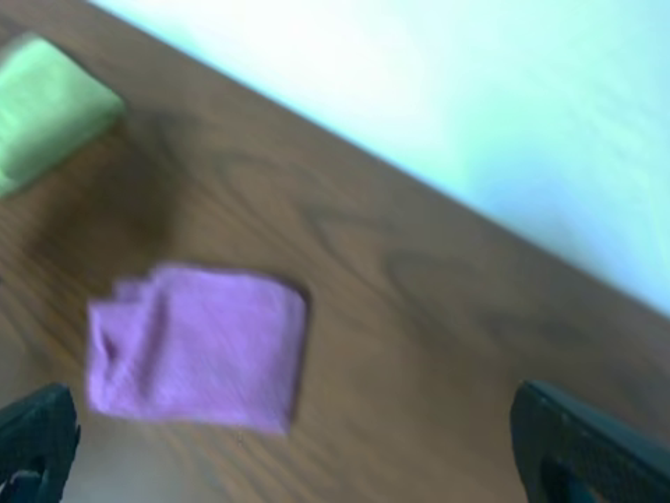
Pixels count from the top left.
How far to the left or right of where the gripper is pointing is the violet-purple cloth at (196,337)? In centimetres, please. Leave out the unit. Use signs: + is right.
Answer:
-7.0
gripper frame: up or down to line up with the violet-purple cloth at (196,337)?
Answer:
down
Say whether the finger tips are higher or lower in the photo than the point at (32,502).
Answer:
higher
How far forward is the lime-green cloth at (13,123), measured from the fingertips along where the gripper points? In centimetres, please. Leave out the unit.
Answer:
36.2
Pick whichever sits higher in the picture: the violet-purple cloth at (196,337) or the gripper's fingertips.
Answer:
the violet-purple cloth at (196,337)
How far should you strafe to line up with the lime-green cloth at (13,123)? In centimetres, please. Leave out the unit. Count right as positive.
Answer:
-26.1
